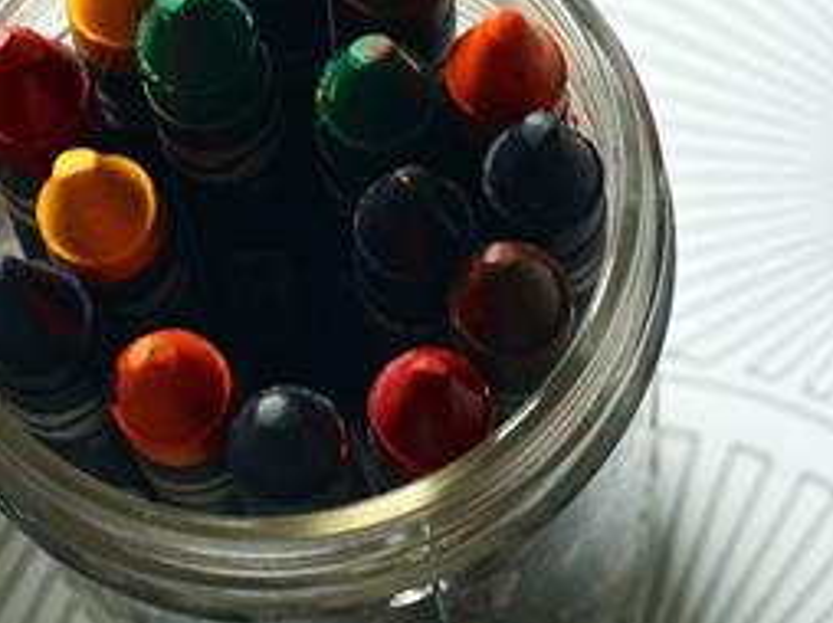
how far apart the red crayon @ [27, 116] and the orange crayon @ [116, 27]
Roughly 1.2 centimetres.
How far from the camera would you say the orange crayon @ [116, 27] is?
Roughly 33.5 centimetres.
